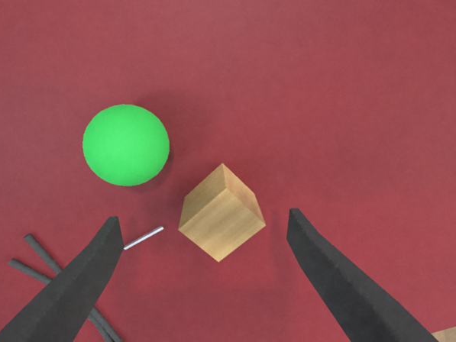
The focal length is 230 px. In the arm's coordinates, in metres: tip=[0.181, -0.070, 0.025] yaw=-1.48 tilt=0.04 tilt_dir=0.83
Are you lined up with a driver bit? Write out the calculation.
Driver bit: pixel (143, 237)
Going straight down, the gripper lands at: (206, 198)
Offset right in the picture ≈ -0.046 m
Offset up in the picture ≈ -0.029 m
Picture right, in the arm's axes = (cos(yaw), sin(yaw)) = (cos(-1.48), sin(-1.48)) = (0.091, -0.996)
Picture up, in the arm's axes = (-sin(yaw), cos(yaw)) = (0.996, 0.091)
Move = offset right * picture right + offset up * picture up = -0.046 * (0.091, -0.996) + (-0.029) * (0.996, 0.091) = (-0.033, 0.043) m
New position = tip + move = (0.181, -0.070) + (-0.033, 0.043) = (0.148, -0.027) m
Length of the move = sqrt((-0.033)^2 + 0.043^2) = 0.054 m
Lined up (within 0.02 m)? 0.054 >= 0.02, so no
